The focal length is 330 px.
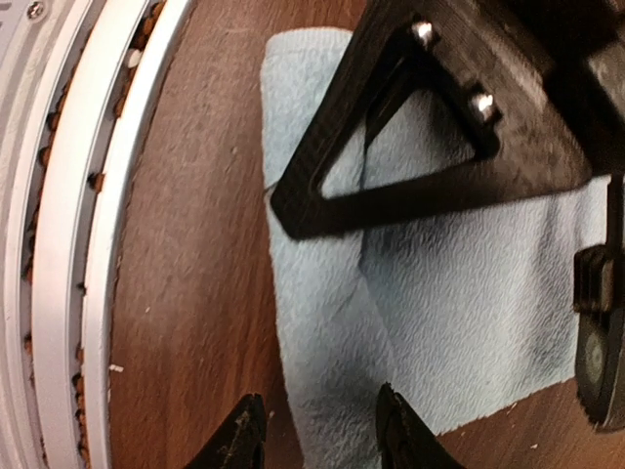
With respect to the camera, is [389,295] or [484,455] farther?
[484,455]

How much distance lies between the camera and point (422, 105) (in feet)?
0.368

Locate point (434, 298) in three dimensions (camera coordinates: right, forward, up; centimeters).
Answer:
(4.4, 11.9, -2.5)

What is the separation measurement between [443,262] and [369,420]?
6.5cm

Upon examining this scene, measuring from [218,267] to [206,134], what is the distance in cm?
4.9

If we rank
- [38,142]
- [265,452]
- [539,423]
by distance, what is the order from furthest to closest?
[539,423], [265,452], [38,142]

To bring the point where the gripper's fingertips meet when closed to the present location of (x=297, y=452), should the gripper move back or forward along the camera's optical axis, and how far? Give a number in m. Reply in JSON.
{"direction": "forward", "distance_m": 0.036}

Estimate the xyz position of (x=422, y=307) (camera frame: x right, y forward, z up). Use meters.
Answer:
(0.040, 0.119, -0.028)

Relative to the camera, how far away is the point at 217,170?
11.4 centimetres

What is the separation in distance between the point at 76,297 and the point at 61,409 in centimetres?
6.4

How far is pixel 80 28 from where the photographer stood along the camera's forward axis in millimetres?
98

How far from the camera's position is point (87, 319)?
0.361 ft

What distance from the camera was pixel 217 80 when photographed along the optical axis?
0.111 meters

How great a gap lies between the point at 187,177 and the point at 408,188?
0.260ft

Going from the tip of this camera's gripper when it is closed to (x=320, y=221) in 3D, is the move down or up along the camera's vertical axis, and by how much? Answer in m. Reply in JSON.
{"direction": "up", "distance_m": 0.058}

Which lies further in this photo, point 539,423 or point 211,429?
point 539,423

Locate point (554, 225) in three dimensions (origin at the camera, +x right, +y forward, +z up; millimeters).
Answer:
(105, 121, 3)

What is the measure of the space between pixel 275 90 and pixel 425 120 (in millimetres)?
55

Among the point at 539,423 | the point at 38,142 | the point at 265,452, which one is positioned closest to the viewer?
the point at 38,142

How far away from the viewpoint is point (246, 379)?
4.79 inches

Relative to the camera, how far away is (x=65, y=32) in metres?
0.097

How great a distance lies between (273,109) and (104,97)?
0.070 metres

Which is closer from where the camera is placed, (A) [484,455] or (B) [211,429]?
(B) [211,429]

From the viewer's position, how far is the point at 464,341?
0.395ft

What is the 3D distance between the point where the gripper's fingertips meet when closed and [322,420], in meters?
0.019

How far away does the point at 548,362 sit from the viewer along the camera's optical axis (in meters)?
0.126

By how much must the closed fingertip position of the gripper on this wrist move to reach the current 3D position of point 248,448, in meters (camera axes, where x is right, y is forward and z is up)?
(-0.020, -0.019, -0.002)
